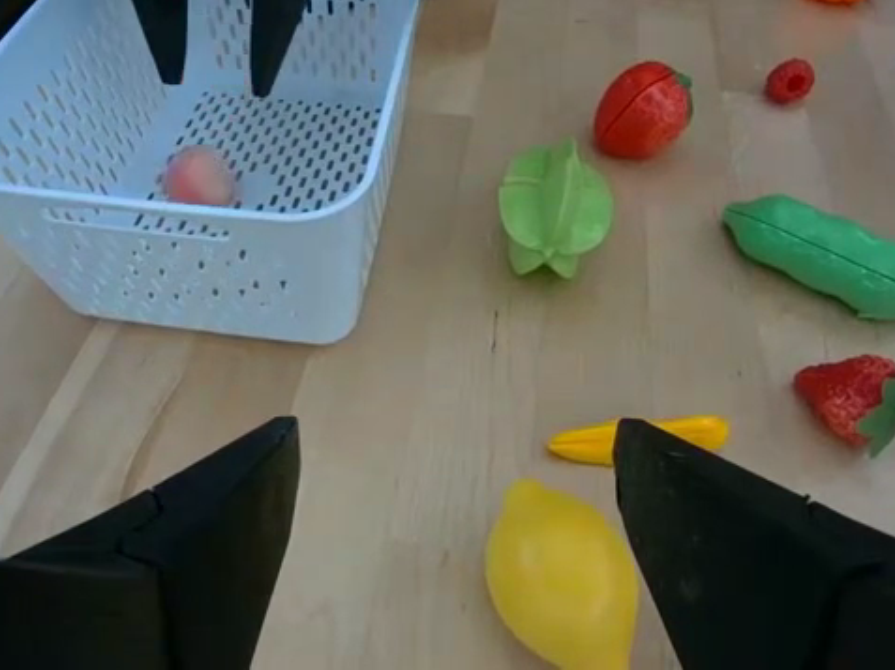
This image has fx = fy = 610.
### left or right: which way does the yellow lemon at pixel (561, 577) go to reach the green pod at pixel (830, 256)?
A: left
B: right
B

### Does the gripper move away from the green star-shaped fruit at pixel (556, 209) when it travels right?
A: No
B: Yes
A

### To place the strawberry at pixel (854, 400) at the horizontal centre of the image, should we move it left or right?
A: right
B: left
B

